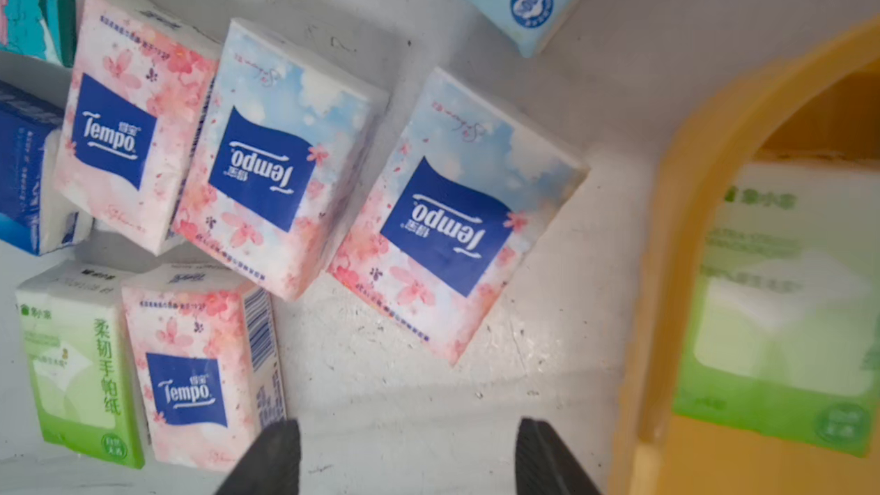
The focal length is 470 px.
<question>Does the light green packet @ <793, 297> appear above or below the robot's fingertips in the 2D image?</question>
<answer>Above</answer>
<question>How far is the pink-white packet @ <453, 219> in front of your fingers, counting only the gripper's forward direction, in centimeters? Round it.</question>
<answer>~6 centimeters</answer>
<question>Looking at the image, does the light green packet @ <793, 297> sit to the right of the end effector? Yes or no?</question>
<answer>Yes</answer>
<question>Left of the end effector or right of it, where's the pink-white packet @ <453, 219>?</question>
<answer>Right</answer>
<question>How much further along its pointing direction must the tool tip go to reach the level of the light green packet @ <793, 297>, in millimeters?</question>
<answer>~30 millimeters</answer>
